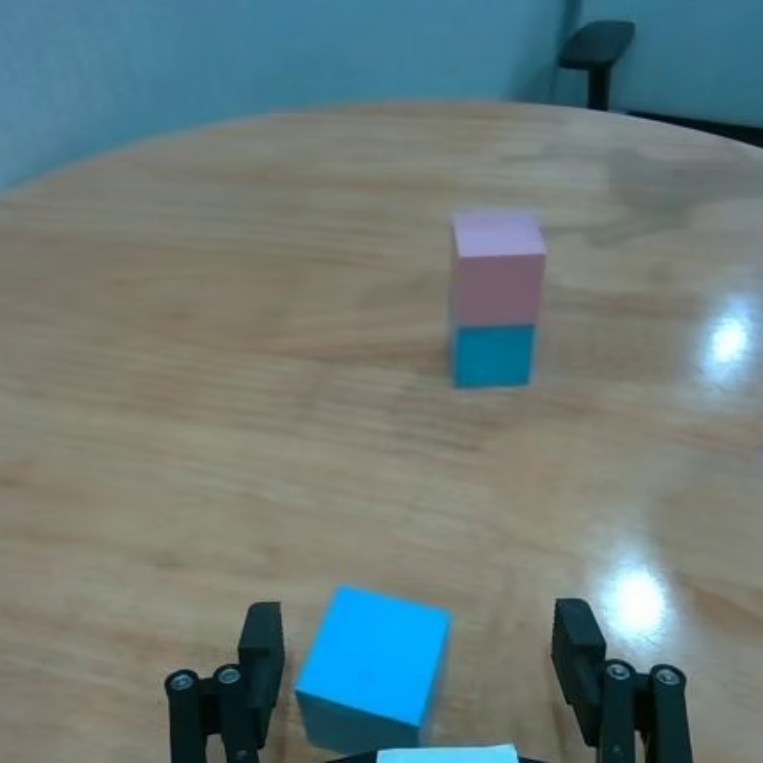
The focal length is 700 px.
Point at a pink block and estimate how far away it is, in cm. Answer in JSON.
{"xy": [498, 243], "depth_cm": 24.0}
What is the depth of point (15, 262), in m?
0.370
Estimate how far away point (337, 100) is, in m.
0.723
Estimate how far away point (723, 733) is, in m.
0.176
